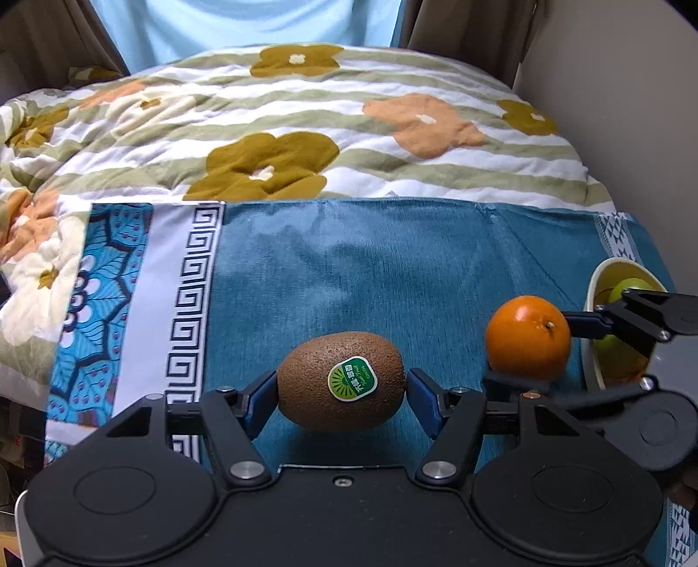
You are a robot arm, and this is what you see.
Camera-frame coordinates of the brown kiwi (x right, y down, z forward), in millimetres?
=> (-15, 43, 134)
